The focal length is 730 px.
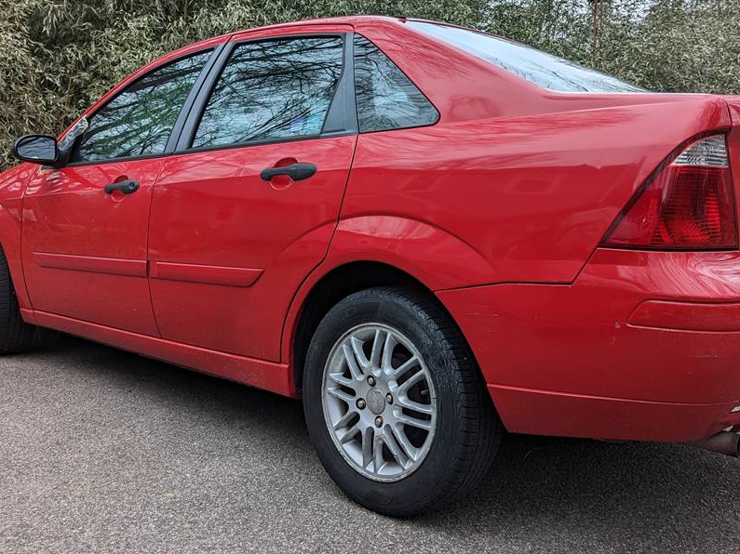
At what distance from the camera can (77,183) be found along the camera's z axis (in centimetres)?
340

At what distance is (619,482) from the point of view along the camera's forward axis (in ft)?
8.20

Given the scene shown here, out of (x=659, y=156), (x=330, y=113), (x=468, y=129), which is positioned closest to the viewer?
(x=659, y=156)

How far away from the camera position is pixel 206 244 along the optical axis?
2689 mm

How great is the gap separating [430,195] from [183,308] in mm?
1252

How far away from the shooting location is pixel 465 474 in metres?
2.05

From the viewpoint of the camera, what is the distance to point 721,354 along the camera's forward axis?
1675 mm

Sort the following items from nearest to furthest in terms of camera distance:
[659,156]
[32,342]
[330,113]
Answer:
[659,156], [330,113], [32,342]

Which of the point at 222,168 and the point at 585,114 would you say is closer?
the point at 585,114

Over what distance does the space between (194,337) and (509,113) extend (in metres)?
1.53

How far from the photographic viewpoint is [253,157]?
256cm

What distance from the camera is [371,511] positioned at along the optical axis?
7.41 feet

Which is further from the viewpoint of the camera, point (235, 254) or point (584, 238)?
point (235, 254)

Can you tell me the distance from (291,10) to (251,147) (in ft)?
18.4

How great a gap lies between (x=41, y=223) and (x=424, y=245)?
239cm

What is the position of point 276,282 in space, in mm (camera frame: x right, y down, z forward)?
(-312, 15, 2455)

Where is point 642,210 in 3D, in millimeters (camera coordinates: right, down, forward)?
(639, -157, 1708)

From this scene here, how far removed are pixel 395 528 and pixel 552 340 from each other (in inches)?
30.2

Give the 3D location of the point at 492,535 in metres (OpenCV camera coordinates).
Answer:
(0.35, 0.74, 2.13)

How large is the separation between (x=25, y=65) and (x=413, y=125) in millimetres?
6439

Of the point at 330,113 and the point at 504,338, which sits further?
the point at 330,113

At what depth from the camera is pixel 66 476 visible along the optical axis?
8.22 ft

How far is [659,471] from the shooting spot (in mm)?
2586
